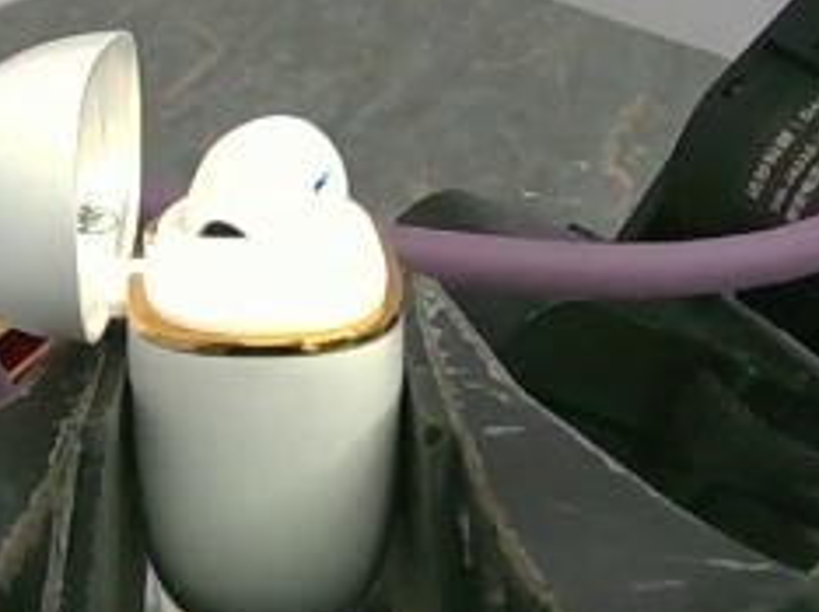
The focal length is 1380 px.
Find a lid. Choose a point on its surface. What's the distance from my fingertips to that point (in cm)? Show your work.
Where the fingertips would meet: at (277, 310), depth ≈ 14.9 cm
Lid: at (36, 166), depth ≈ 10.5 cm
Ahead = object depth − fingertip depth = 10.5 − 14.9 = -4.4 cm
Right of the fingertips ≈ -1.8 cm
Down from the fingertips ≈ -1.6 cm
Straight-line distance = √(ahead² + right² + down²) = √((-4.4)² + (-1.8)² + (-1.6)²) = 5.0 cm
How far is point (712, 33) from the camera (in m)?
0.919
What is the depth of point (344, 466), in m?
0.106
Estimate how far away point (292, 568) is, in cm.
10.7
